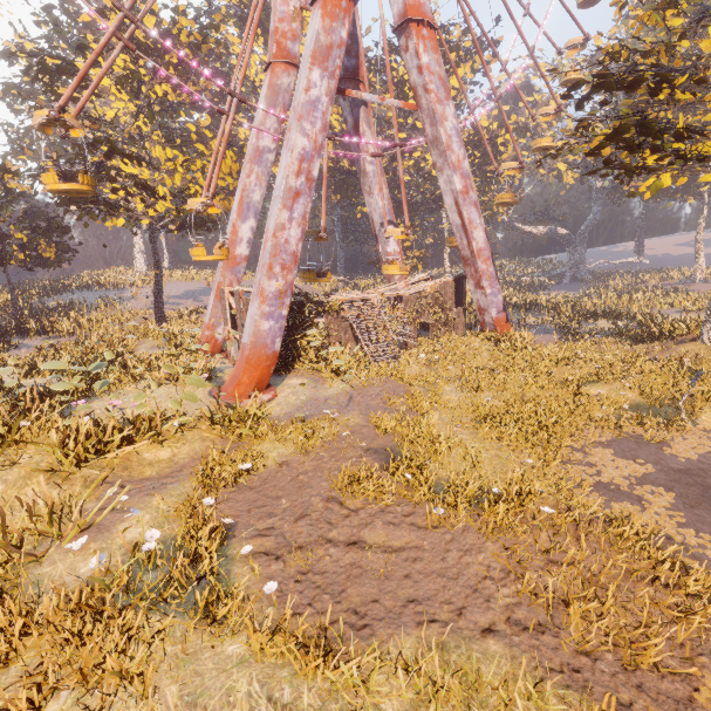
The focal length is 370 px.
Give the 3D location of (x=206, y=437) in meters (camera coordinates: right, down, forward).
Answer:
(-4.41, 2.43, 11.01)

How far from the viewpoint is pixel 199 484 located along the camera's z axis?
8275 mm

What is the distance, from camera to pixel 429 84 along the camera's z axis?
1756 centimetres

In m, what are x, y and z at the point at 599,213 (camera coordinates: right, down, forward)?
(36.61, -21.29, 57.11)

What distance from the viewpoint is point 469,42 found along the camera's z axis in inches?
1640

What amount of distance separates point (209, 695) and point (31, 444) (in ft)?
28.5

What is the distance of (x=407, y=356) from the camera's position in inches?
709

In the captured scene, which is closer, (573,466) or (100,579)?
(100,579)

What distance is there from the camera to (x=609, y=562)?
18.9ft

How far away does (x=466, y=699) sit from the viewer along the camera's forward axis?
394cm

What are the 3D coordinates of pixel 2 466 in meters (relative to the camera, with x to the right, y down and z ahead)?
(-8.09, 2.56, 8.45)

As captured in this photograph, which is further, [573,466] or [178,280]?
[178,280]

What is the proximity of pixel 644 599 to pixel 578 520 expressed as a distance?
4.24 ft

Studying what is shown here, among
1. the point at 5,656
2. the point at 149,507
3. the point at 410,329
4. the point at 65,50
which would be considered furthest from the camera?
the point at 65,50

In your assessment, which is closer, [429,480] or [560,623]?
[560,623]

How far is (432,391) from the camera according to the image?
50.4 ft

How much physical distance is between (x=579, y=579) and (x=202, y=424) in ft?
31.4

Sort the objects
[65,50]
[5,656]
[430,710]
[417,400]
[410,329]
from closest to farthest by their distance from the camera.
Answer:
[430,710] → [5,656] → [417,400] → [410,329] → [65,50]

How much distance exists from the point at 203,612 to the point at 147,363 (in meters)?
14.3

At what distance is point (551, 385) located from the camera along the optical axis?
48.9ft

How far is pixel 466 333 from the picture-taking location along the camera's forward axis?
967 inches

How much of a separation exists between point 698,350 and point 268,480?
55.9 ft

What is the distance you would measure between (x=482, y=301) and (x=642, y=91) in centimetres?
1057
